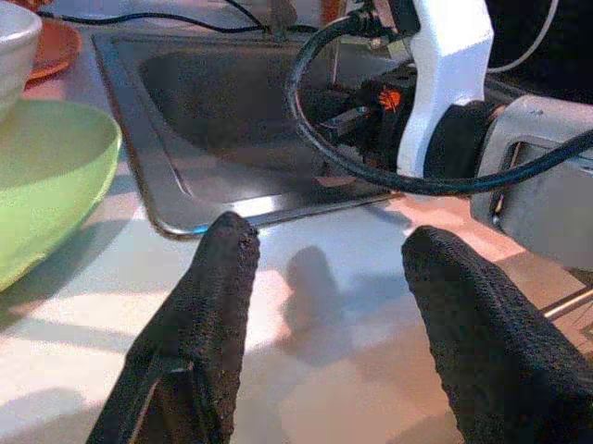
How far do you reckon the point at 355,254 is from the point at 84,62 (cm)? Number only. 35.0
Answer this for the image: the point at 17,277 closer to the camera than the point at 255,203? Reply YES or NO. YES
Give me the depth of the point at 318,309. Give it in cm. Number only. 16.1
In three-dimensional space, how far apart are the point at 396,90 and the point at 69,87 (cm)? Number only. 28.1
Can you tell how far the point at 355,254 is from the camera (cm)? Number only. 18.8
